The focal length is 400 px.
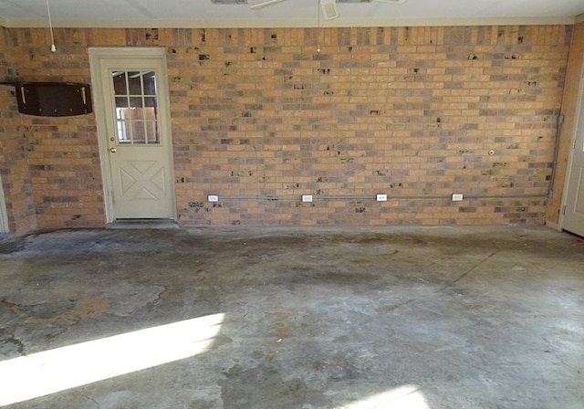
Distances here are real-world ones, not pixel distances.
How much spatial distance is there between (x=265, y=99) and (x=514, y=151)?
3344 mm

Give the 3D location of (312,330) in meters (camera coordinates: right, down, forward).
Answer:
(0.15, 0.89, 2.86)

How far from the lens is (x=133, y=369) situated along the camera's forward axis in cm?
244

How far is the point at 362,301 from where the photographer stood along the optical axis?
331 centimetres

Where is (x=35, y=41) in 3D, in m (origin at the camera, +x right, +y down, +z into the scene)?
(-3.24, -2.05, 5.11)

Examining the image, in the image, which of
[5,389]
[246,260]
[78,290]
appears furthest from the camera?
[246,260]

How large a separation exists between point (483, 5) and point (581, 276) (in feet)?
9.82

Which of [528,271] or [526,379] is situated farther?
[528,271]

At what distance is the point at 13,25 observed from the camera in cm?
503

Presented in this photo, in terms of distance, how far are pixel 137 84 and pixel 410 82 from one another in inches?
141

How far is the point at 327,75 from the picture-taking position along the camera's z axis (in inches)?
204

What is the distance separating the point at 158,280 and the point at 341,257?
1872 millimetres

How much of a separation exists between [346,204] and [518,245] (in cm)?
211

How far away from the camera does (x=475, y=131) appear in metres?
5.31

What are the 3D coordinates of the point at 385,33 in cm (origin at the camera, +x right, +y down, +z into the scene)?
(118, -216, 510)

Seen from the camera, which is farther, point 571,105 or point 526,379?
point 571,105

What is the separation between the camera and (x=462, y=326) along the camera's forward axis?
2912mm

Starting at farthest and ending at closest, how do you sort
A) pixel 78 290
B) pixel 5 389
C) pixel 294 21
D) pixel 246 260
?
1. pixel 294 21
2. pixel 246 260
3. pixel 78 290
4. pixel 5 389

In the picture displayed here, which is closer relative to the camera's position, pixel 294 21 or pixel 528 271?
pixel 528 271

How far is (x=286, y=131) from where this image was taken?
5.34 m

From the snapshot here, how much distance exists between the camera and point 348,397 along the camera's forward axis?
7.17 ft

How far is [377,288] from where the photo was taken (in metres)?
3.55

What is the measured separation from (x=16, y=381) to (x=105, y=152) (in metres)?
3.70
